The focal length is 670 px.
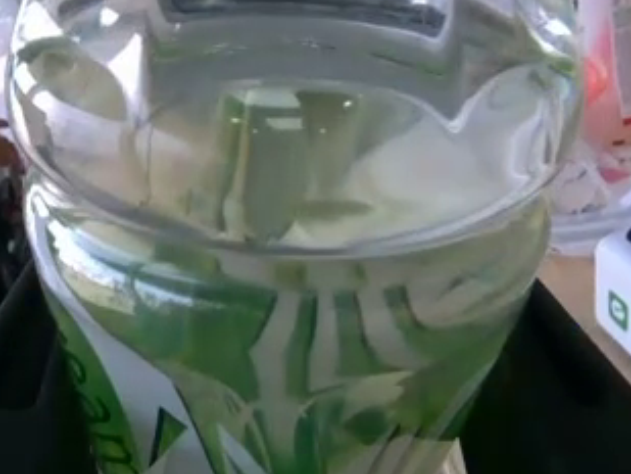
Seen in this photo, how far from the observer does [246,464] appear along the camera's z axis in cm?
8.1

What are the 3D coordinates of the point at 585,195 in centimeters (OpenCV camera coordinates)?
(19.6, -3.1, 52.9)

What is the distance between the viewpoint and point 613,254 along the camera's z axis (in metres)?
0.36

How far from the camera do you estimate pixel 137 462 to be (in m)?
0.08

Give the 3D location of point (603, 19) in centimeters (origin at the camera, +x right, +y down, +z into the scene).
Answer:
(21.6, -16.6, 54.2)

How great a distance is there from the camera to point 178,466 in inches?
3.23

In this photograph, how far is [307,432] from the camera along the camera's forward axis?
0.08 metres

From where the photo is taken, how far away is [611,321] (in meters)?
0.38

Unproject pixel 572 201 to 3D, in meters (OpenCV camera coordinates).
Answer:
(0.187, -0.027, 0.526)

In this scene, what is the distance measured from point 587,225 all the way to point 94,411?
1.412 feet

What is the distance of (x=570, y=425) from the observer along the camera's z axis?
0.08 m

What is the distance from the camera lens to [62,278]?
0.08 metres

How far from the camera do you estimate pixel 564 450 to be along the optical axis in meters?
0.08
